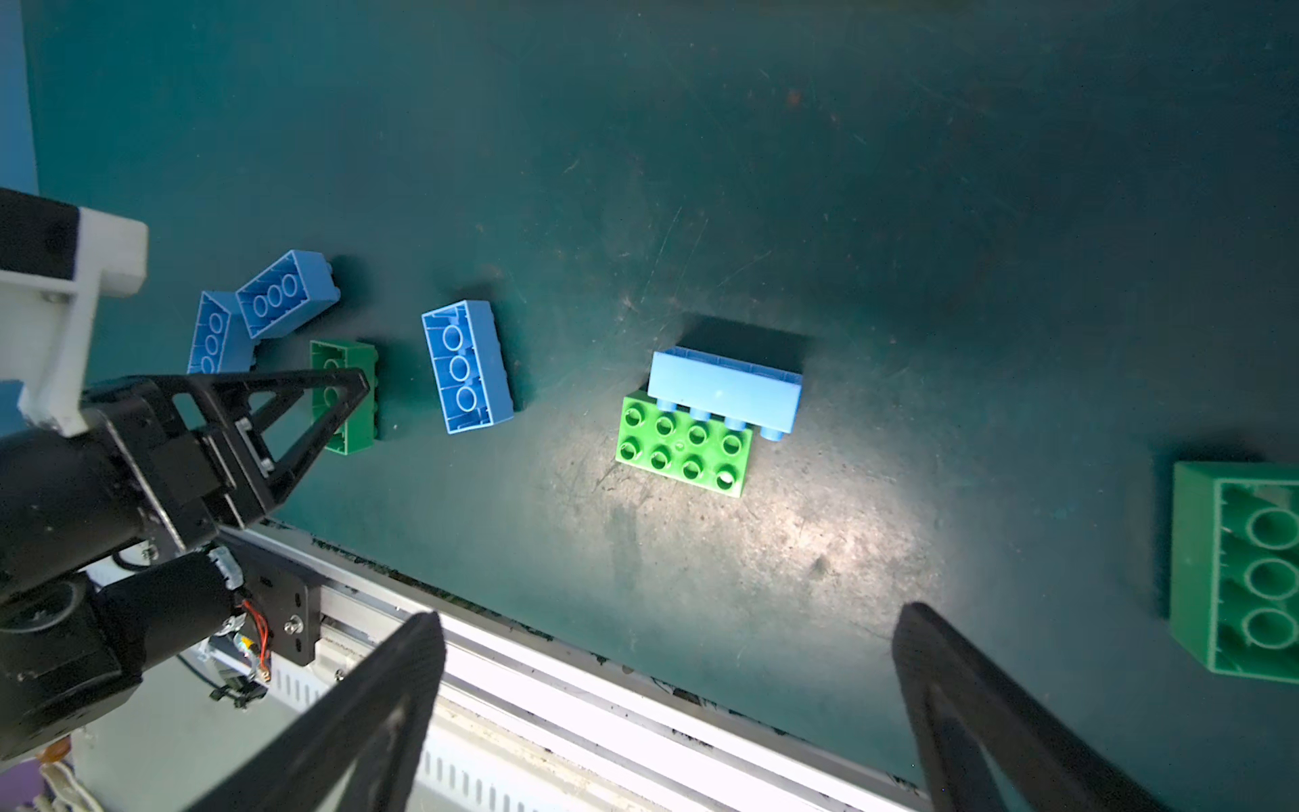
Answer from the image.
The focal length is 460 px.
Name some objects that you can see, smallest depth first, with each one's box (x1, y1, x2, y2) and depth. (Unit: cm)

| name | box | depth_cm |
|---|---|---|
| blue toy brick | [647, 347, 802, 441] | 18.8 |
| green toy brick | [615, 392, 753, 497] | 20.9 |
| blue toy brick | [422, 300, 514, 434] | 24.3 |

